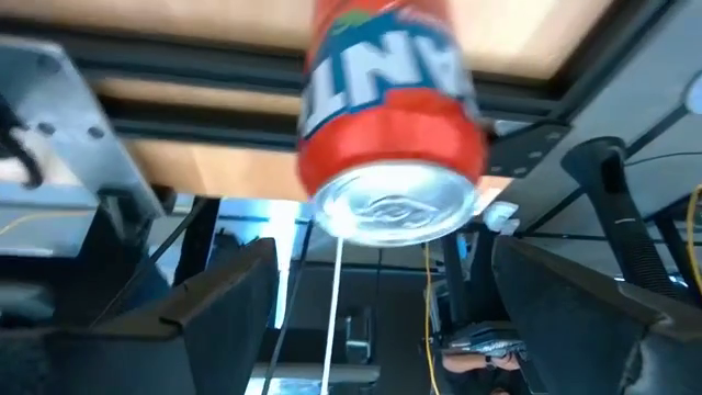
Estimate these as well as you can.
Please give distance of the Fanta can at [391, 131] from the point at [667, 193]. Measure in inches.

97.7 in

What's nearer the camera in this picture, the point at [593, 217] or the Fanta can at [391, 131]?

The Fanta can at [391, 131]

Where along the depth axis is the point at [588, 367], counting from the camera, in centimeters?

7.1 cm

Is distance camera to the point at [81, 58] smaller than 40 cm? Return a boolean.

True

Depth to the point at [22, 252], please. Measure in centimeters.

47.6 cm

